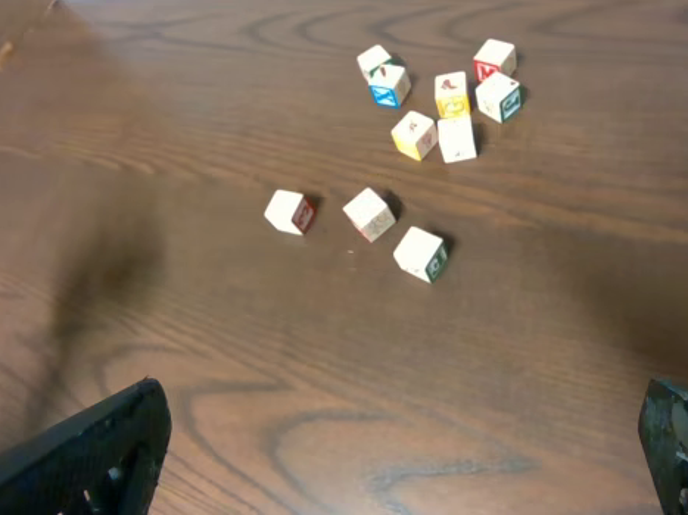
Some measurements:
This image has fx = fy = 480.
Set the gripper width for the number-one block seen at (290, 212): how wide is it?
roughly 4.1 cm

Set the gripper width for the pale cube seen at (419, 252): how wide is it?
roughly 4.0 cm

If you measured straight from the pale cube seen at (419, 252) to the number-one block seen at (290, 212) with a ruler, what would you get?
~13.3 cm

